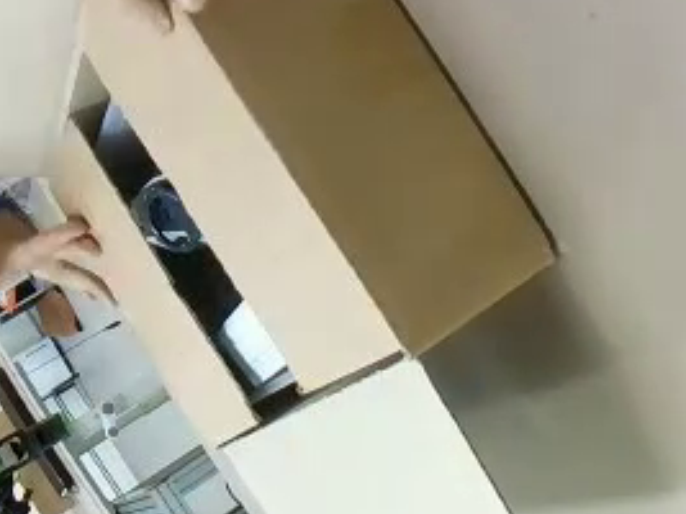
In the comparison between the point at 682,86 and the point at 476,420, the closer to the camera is the point at 682,86.
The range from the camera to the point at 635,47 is 34.4 centimetres.
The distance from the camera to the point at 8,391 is 236.3 centimetres.
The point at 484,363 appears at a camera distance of 53.6 centimetres.
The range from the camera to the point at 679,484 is 44.5 centimetres.
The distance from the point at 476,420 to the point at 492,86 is 24.0 centimetres.
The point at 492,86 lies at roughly 42.0 centimetres from the camera.
